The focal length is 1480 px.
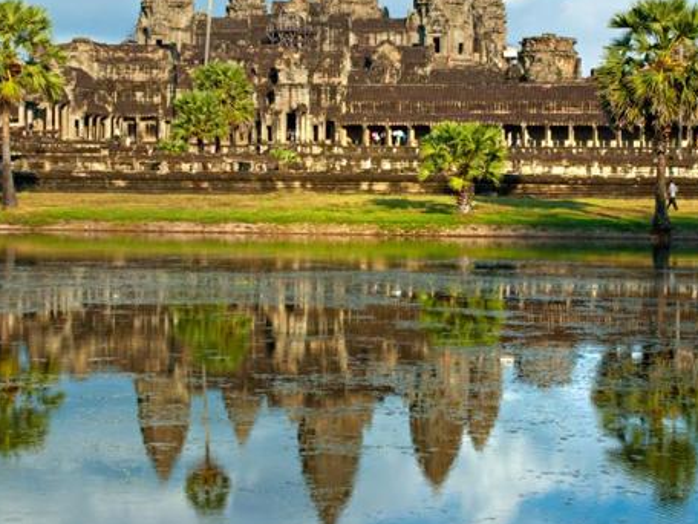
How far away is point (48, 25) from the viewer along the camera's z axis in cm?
6154

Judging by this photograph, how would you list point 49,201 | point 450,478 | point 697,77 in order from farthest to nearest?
point 49,201
point 697,77
point 450,478

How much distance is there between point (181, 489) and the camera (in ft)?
44.3

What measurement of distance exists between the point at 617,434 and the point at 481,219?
133 feet

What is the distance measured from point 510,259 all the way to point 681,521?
30056 mm

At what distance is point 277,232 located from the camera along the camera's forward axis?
5539 centimetres

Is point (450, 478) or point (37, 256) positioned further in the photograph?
point (37, 256)

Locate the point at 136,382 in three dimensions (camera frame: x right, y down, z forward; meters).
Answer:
(-2.75, 1.56, 19.34)

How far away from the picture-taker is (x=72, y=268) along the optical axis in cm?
3671

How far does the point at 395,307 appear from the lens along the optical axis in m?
28.5

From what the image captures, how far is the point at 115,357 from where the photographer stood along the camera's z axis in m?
21.5

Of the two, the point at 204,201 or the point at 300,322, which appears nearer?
the point at 300,322

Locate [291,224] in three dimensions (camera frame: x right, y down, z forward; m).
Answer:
(-2.16, -1.41, 55.84)

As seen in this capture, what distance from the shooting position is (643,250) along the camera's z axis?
47557mm

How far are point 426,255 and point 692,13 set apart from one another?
15531 millimetres

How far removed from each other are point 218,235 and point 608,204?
18409mm

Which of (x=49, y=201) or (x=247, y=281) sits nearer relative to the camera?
(x=247, y=281)

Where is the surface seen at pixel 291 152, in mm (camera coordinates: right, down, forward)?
(-3038, -5792, 78509)

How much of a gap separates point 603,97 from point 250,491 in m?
42.1

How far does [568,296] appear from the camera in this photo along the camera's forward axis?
31136 millimetres

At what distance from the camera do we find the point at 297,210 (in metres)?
58.7

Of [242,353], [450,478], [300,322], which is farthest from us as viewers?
[300,322]

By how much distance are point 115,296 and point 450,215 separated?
2940 cm
